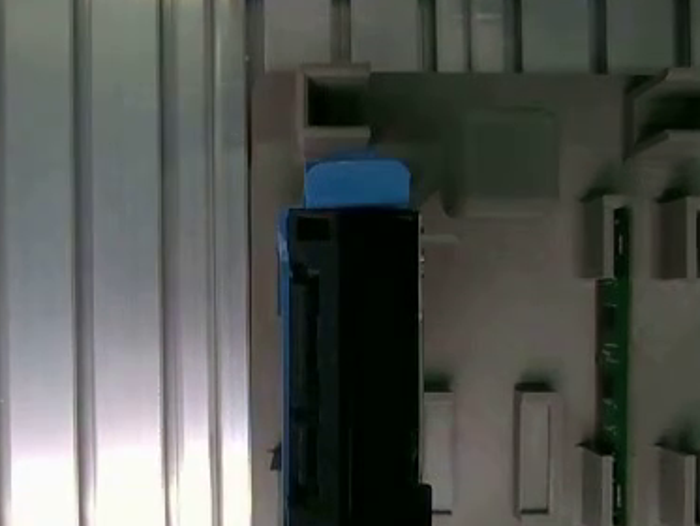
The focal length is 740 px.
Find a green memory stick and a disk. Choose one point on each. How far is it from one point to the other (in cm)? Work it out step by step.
Green memory stick: pixel (614, 363), depth ≈ 31.8 cm
Disk: pixel (350, 404), depth ≈ 12.4 cm
Gap across the image ≈ 12.6 cm
Depth gap = 31.8 − 12.4 = 19.4 cm
Distance = √(gap across the image² + depth gap²) = √(12.6² + 19.4²) = 23.1 cm
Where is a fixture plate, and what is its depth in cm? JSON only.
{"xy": [509, 160], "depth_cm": 19.5}
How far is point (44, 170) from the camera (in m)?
0.34
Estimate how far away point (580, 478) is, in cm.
33.1
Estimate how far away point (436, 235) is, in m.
0.33
